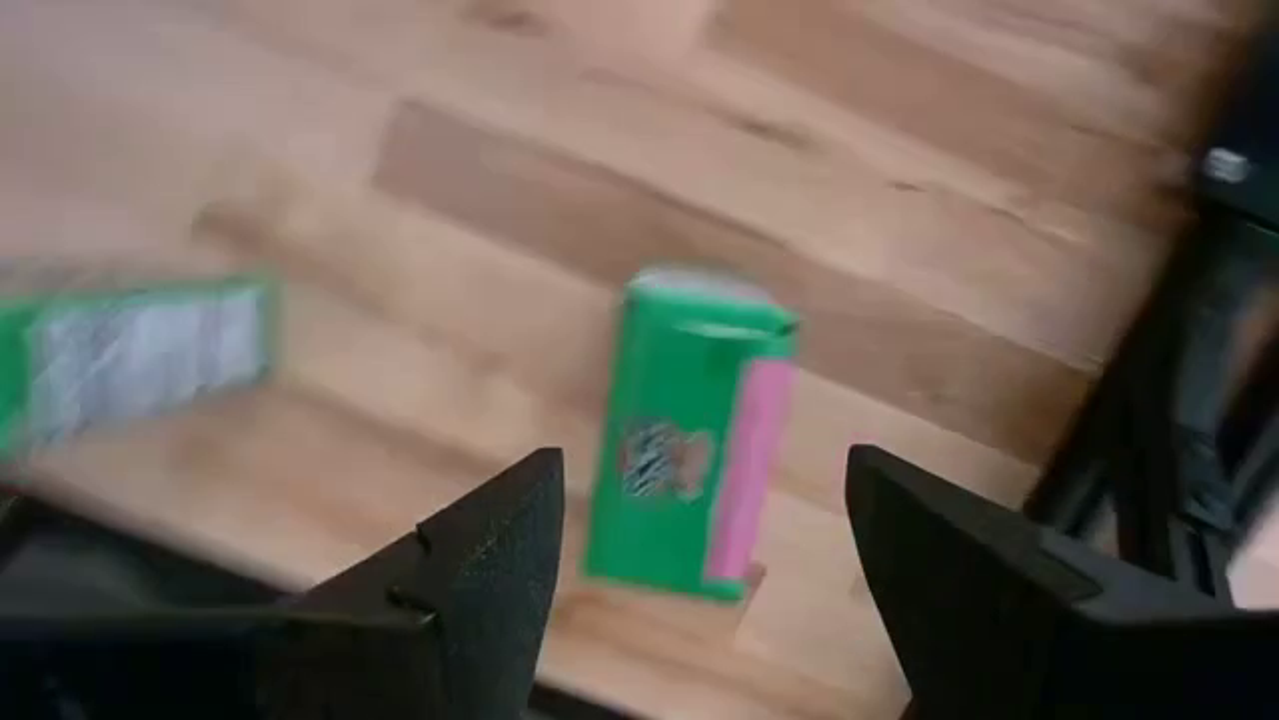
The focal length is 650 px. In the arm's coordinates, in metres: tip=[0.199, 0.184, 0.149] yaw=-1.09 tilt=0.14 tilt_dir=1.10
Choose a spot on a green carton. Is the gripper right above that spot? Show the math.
Green carton: pixel (688, 435)
Spot straight below the gripper: (713, 405)
Gap right in the picture ≈ -0.005 m
Gap up in the picture ≈ -0.006 m
Picture right, in the arm's axes = (cos(yaw), sin(yaw)) = (cos(-1.09), sin(-1.09)) = (0.462, -0.887)
Picture up, in the arm's axes = (-sin(yaw), cos(yaw)) = (0.887, 0.462)
Move = gap right × picture right + gap up × picture up = -0.005 × (0.462, -0.887) + (-0.006) × (0.887, 0.462) = (-0.008, 0.002) m
New position = tip + move = (0.199, 0.184) + (-0.008, 0.002) = (0.191, 0.186) m
Length of the move = √((-0.008)² + 0.002²) = 0.008 m
Lined up (within 0.02 m)? 0.008 < 0.02, so yes
